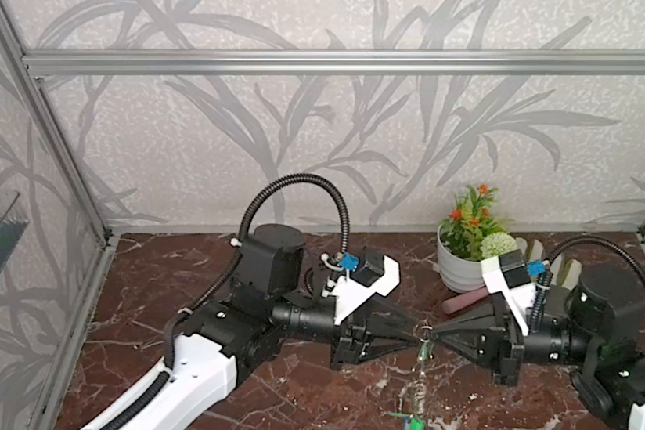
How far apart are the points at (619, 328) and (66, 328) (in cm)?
100.7
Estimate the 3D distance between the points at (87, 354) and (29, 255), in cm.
20.3
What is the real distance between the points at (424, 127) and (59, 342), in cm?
81.8
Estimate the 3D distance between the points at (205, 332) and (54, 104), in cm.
70.5
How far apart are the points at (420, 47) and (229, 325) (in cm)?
63.9
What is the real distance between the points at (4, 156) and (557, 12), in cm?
94.2
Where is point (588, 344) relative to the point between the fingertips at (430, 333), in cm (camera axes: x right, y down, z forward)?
17.0, 0.8, -4.5
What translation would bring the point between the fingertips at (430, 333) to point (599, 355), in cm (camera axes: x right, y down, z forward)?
17.1, 1.8, -7.4
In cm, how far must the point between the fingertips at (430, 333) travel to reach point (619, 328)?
20.6
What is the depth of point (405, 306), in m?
1.12
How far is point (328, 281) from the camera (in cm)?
62.4
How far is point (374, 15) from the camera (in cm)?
93.7
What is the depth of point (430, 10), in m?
0.93
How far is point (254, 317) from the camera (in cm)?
62.1
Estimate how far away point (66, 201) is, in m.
1.16
